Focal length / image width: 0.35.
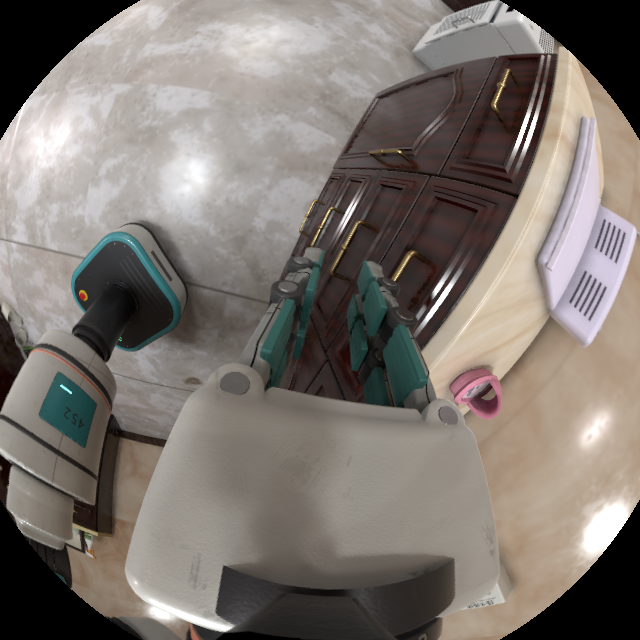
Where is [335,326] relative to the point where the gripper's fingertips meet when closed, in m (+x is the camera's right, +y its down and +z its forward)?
(0.020, 0.028, 0.294)

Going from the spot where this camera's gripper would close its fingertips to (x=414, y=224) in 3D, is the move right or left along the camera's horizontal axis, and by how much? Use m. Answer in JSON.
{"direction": "right", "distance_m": 0.133}

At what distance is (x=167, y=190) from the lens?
0.599 metres

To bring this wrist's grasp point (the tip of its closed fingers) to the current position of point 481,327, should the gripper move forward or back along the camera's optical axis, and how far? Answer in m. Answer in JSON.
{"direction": "forward", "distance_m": 0.064}

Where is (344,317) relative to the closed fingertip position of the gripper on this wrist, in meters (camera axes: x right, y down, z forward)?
(0.036, 0.011, 0.273)

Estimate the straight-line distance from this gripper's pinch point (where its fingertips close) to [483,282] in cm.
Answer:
16.8

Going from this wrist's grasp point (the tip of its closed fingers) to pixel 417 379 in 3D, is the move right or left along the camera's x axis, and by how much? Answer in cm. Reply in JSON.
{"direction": "right", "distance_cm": 2.3}

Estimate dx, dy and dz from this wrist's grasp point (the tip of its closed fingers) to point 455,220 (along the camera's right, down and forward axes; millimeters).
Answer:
(168, -116, 86)

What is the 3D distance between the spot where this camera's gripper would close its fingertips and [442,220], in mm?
227

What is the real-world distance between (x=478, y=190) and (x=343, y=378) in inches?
14.41

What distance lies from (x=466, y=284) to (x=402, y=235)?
0.486ft

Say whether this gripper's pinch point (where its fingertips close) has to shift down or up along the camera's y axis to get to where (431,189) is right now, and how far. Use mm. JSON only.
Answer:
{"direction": "up", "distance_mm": 186}

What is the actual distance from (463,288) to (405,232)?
0.146 m

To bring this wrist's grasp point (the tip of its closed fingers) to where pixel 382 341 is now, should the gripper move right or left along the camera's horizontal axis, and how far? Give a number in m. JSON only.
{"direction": "right", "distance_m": 0.019}

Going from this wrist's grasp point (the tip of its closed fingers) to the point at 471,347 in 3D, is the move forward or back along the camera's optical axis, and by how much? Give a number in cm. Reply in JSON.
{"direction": "forward", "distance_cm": 8.5}

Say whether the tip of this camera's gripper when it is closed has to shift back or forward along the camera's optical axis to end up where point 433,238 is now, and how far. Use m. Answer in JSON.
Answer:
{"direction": "forward", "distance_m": 0.117}

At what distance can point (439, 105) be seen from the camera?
0.250m

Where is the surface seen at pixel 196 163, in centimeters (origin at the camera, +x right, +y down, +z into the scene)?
(-45.5, -57.6, 58.0)

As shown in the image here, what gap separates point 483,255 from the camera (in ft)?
0.643

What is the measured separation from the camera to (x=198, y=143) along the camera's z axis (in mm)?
534
